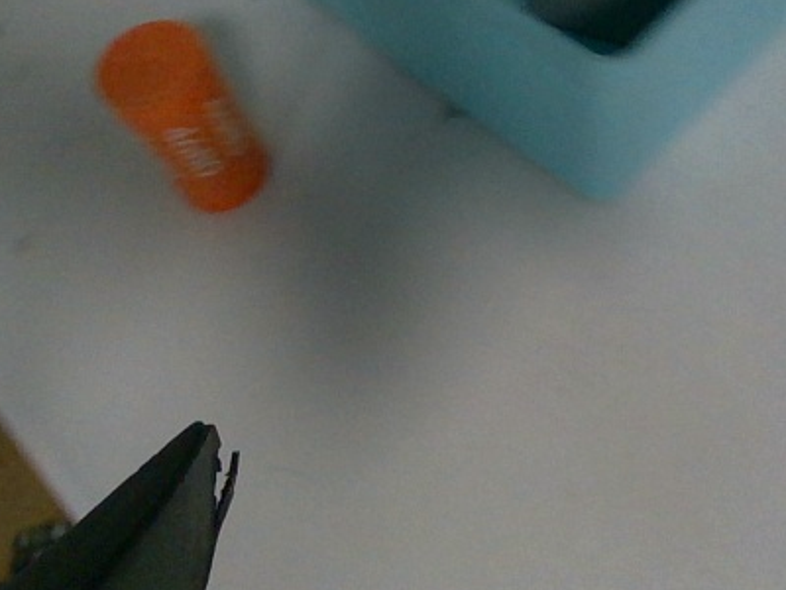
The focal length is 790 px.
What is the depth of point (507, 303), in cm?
33.3
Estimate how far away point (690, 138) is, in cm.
36.1
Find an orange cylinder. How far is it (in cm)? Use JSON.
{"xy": [158, 77], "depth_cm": 30.2}
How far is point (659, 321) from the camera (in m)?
0.321
